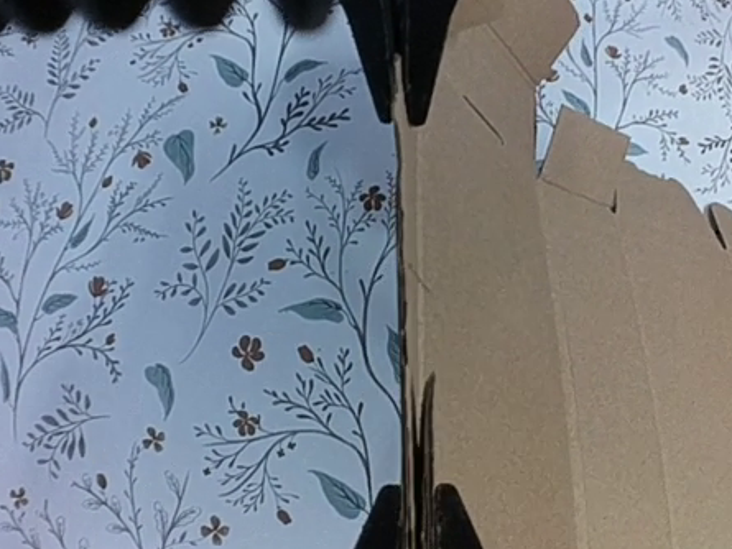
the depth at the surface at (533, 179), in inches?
Its depth is about 11.8 inches.
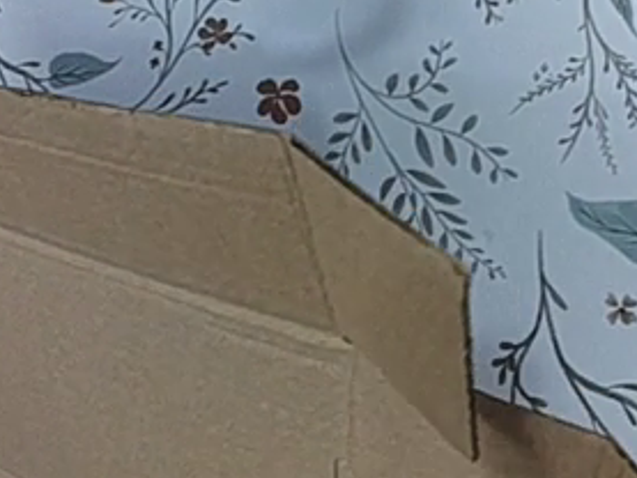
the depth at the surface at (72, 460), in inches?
Its depth is about 8.4 inches.
